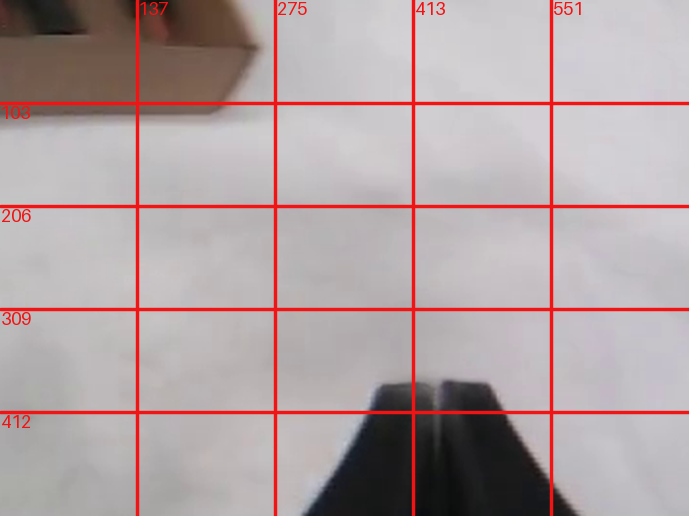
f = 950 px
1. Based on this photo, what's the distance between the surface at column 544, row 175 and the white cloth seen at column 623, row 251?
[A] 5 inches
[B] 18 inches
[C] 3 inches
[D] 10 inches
C
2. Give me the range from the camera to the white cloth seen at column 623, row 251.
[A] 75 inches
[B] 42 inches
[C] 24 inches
C
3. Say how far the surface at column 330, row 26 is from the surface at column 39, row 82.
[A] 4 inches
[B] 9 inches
B
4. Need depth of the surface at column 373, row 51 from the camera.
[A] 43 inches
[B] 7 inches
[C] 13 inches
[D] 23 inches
D
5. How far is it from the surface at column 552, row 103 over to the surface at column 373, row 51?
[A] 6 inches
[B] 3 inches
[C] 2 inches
A
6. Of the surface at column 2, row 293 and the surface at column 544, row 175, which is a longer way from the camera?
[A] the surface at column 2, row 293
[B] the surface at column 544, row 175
B
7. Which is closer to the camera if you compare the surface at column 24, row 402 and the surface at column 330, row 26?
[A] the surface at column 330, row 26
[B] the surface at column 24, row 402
B
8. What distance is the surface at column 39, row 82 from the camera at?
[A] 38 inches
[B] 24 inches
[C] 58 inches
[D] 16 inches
D
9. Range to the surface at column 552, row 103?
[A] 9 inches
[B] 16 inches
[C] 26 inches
C
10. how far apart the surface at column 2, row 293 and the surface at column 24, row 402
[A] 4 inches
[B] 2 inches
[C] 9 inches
B
